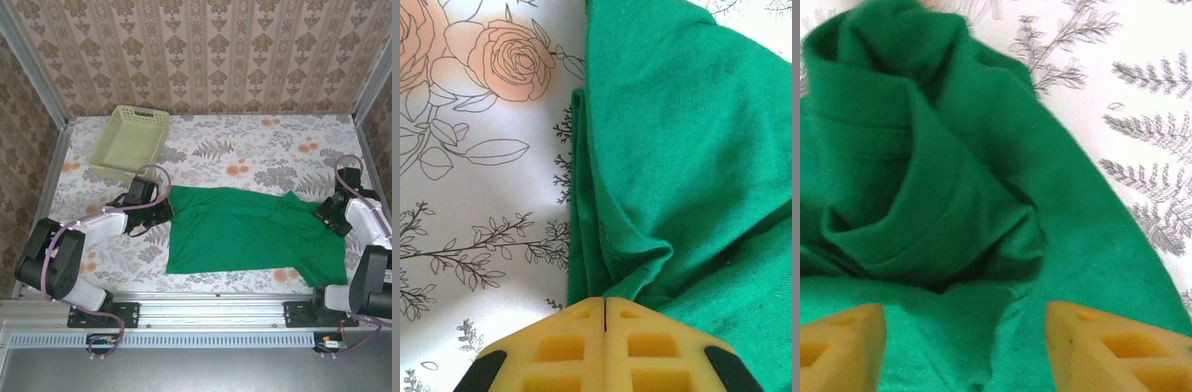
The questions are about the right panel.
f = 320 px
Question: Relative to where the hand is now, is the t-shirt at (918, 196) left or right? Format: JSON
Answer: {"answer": "left"}

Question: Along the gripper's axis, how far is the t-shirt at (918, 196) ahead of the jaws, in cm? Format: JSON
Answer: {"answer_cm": 2.0}

